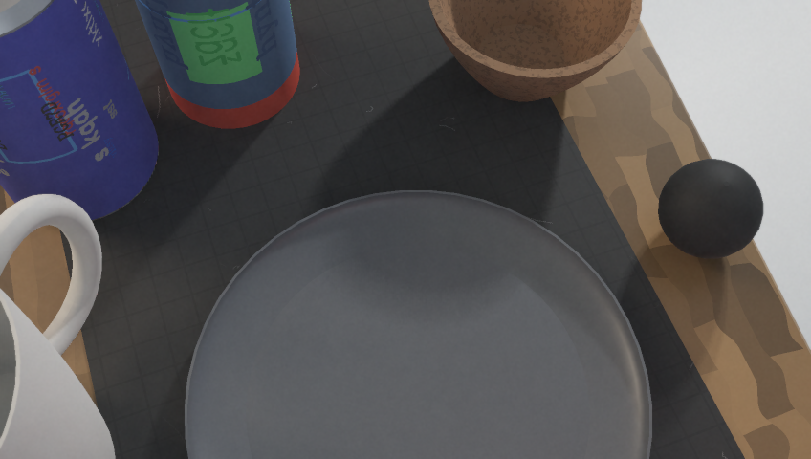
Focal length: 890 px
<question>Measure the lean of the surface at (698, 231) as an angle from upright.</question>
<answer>26°</answer>
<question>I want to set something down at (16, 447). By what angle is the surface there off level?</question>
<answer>90°</answer>
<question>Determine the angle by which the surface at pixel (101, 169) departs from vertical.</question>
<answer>0°</answer>
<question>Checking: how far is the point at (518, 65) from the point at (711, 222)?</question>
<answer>11.9 cm</answer>
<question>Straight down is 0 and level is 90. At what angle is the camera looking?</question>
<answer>27°</answer>
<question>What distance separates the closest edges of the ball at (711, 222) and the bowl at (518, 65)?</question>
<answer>5.1 cm</answer>
